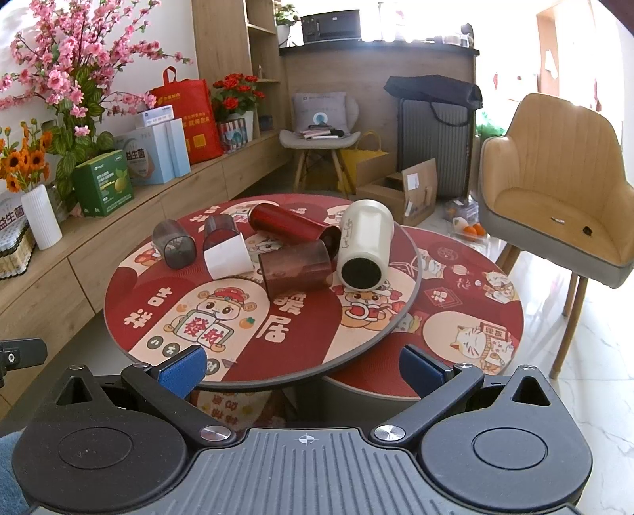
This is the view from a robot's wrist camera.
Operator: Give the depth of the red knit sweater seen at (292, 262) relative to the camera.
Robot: not in view
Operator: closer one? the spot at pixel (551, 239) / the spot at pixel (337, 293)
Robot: the spot at pixel (337, 293)
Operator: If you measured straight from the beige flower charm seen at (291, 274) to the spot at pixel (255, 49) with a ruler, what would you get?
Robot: no beige flower charm visible
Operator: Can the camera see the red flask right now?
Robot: yep
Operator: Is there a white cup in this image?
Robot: yep
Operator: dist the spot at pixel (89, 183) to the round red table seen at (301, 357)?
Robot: 87.3 centimeters
